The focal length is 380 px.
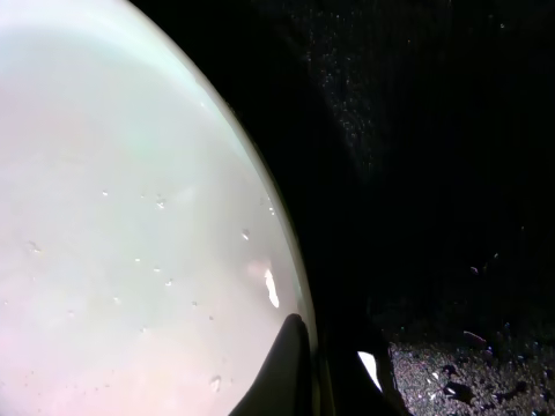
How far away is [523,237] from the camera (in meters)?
0.08

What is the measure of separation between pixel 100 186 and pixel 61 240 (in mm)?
26

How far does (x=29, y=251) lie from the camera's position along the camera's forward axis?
13.0 cm

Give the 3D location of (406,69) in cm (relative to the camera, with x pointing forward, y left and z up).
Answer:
(8.1, -2.9, 3.1)

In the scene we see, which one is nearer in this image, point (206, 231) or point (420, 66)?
point (420, 66)

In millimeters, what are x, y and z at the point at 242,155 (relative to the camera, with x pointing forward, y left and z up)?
(96, 9, 13)

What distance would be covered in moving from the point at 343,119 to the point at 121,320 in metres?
0.09

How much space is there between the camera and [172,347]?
0.12 meters

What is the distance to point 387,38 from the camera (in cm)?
8.1

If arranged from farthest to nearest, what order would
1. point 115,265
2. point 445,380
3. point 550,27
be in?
point 115,265 > point 445,380 > point 550,27

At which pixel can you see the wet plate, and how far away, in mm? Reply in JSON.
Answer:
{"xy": [100, 208], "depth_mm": 116}

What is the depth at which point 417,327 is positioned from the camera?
0.09 metres

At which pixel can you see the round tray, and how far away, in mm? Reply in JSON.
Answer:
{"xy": [133, 220], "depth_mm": 112}

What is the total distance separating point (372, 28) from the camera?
0.268ft

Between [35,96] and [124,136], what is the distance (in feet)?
0.10

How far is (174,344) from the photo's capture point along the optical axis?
117 mm

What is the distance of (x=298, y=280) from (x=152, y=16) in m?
0.08

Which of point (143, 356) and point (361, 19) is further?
point (143, 356)

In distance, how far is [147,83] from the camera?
100 millimetres
